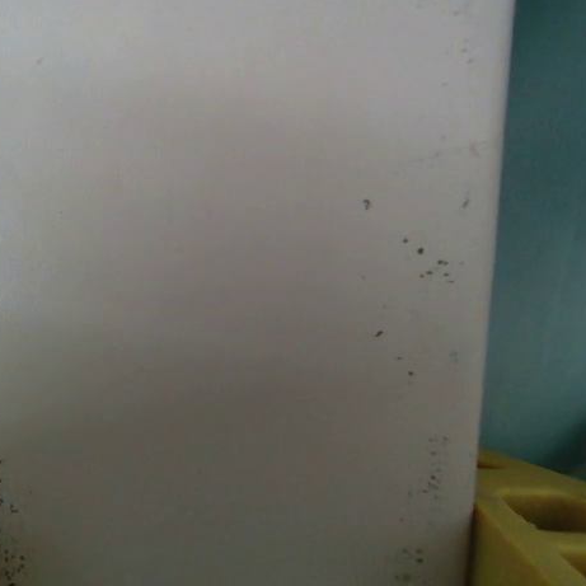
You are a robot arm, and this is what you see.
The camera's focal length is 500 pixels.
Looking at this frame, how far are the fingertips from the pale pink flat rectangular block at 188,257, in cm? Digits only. 5.1
